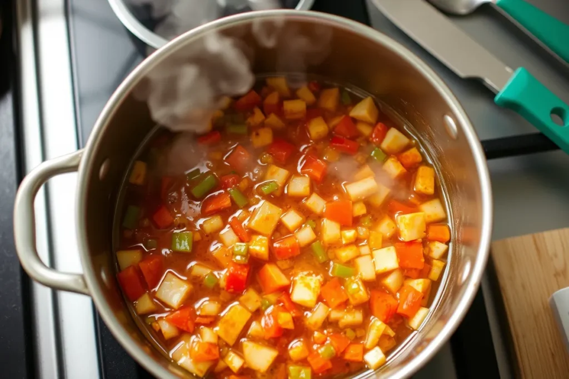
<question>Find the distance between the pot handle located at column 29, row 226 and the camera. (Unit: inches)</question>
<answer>Roughly 17 in.</answer>
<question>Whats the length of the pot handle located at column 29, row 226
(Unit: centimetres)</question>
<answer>Roughly 8 cm.</answer>
